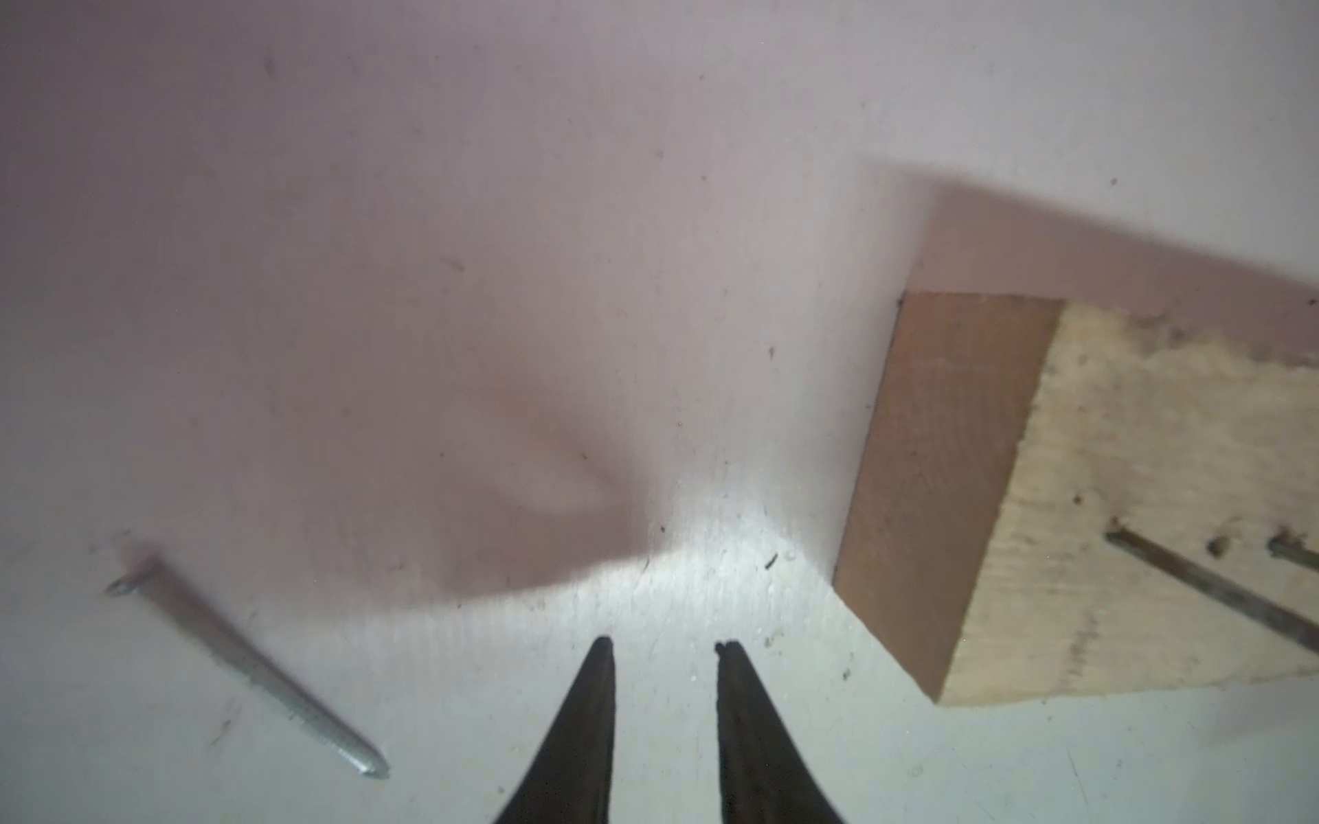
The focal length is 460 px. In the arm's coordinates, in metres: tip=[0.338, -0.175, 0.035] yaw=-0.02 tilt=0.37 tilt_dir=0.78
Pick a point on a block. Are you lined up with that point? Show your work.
Block: at (1072, 535)
Spot straight below the gripper: (638, 597)
Offset right in the image ≈ 0.082 m
Offset up in the image ≈ 0.026 m
Image right, in the arm's axes = (cos(yaw), sin(yaw)) = (cos(-0.02), sin(-0.02)) = (1.000, -0.020)
Image up, in the arm's axes = (-sin(yaw), cos(yaw)) = (0.020, 1.000)
Move = offset right * image right + offset up * image up = 0.082 * (1.000, -0.020) + 0.026 * (0.020, 1.000) = (0.083, 0.024) m
Target = tip + move = (0.338, -0.175) + (0.083, 0.024) = (0.421, -0.151) m
Distance to move = sqrt(0.083^2 + 0.024^2) = 0.086 m
Lined up (within 0.02 m)? 0.086 >= 0.02, so no
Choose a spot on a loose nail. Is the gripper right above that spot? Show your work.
Loose nail: at (244, 671)
Spot straight below the gripper: (638, 597)
Offset right in the image ≈ -0.086 m
Offset up in the image ≈ -0.003 m
Image right, in the arm's axes = (cos(yaw), sin(yaw)) = (cos(-0.02), sin(-0.02)) = (1.000, -0.020)
Image up, in the arm's axes = (-sin(yaw), cos(yaw)) = (0.020, 1.000)
Move = offset right * image right + offset up * image up = -0.086 * (1.000, -0.020) + (-0.003) * (0.020, 1.000) = (-0.086, -0.001) m
Target = tip + move = (0.338, -0.175) + (-0.086, -0.001) = (0.252, -0.176) m
Distance to move = sqrt((-0.086)^2 + (-0.001)^2) = 0.086 m
Lined up (within 0.02 m)? 0.086 >= 0.02, so no
